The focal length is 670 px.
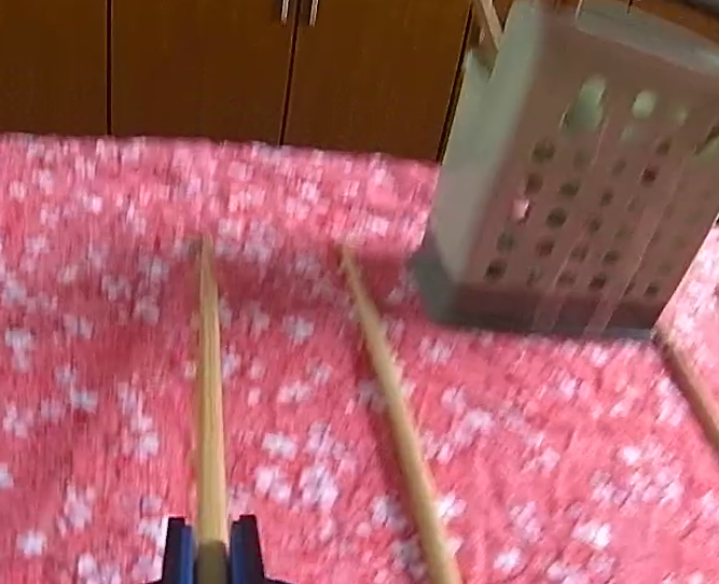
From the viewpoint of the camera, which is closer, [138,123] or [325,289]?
[325,289]

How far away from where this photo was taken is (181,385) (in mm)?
230

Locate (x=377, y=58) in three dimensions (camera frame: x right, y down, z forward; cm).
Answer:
(5.7, -51.2, 140.4)

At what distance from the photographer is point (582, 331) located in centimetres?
31.1

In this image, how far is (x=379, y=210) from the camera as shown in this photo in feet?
1.19

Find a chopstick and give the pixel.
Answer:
(209,418)

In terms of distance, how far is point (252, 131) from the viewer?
4.718 ft

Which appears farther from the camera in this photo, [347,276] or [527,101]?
[347,276]

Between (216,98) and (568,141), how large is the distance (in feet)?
4.05

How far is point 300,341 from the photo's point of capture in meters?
0.27

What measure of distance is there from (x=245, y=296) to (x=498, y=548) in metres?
0.15

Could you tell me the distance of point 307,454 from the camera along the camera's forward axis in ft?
0.72

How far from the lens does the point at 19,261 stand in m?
0.27

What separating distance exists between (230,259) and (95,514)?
14.7 centimetres

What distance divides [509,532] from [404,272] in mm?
146

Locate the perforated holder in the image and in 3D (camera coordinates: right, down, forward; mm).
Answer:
(592, 203), at (99, -39, 266)

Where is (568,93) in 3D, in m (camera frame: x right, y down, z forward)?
(0.080, -0.074, 0.231)

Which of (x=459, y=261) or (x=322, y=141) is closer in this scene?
(x=459, y=261)

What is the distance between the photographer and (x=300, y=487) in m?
0.21
